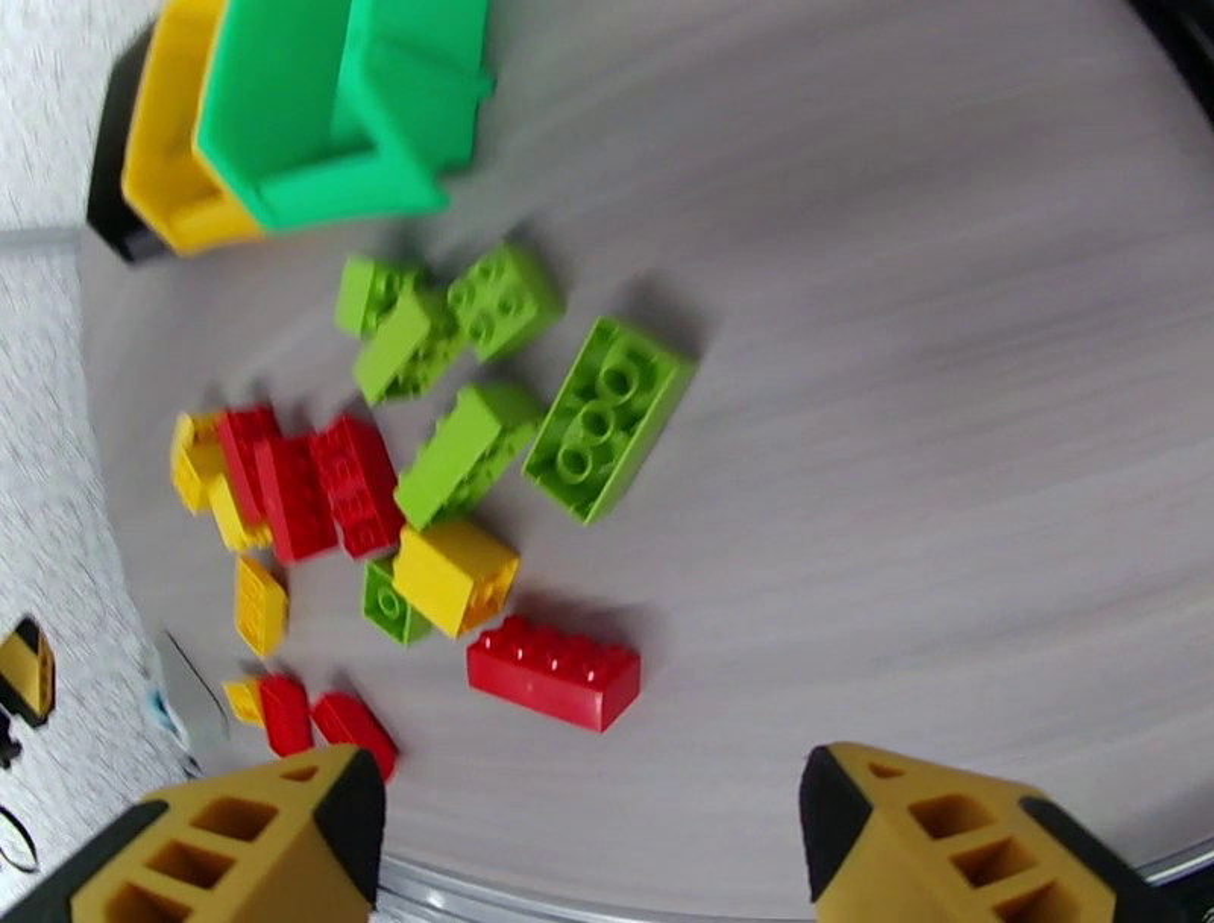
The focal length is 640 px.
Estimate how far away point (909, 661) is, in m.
0.19
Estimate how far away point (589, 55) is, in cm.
20.7
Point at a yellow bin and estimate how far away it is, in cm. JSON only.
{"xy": [170, 184], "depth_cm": 30.1}
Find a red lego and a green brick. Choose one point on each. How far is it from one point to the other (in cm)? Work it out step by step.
Red lego: at (566, 677), depth ≈ 22.6 cm
Green brick: at (625, 383), depth ≈ 20.6 cm
Difference in the image plane ≈ 10.6 cm
Depth difference = 22.6 - 20.6 = 2.0 cm
Total distance = √(difference in the image plane² + depth difference²) = √(10.6² + 2.0²) = 10.8 cm
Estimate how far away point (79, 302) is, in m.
0.61
